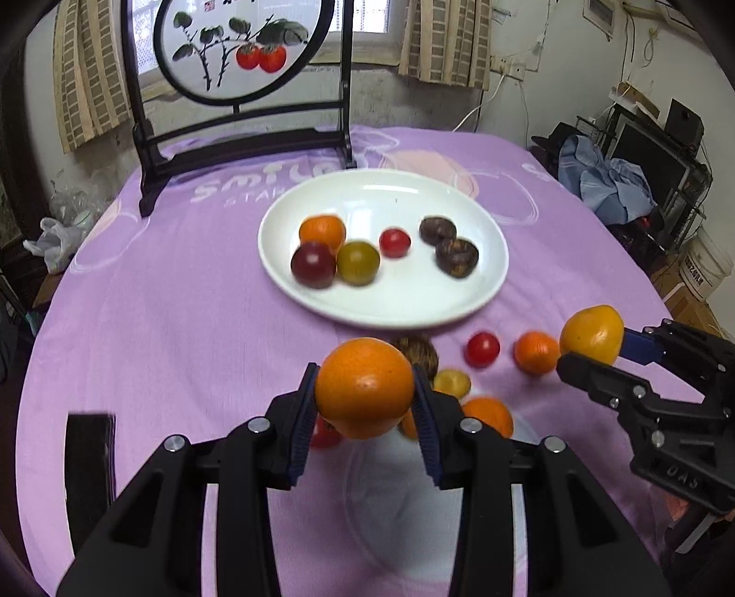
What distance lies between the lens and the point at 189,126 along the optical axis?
322 millimetres

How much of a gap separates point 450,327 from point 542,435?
4.93 inches

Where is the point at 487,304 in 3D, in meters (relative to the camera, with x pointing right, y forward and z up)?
(0.117, 0.262, -0.005)

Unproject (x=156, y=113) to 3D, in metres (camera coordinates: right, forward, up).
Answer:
(-0.773, 0.665, 0.685)

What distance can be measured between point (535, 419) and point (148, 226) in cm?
51.1

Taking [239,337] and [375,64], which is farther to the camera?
[375,64]

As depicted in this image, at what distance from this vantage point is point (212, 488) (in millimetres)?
131

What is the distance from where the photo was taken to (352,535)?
0.134m

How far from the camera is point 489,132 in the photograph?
1.025 m

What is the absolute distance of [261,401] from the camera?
0.189 meters

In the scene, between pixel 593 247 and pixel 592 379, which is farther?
pixel 593 247

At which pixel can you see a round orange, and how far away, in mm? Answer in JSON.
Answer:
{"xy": [364, 387], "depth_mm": 91}

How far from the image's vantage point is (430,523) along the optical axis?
0.462 ft

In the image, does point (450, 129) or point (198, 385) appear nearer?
point (198, 385)

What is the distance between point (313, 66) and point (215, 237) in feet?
2.791

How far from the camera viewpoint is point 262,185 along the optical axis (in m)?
0.361

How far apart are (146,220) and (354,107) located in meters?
0.869

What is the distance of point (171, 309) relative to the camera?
9.06 inches

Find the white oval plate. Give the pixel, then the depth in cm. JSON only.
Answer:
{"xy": [489, 293], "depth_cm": 22.2}
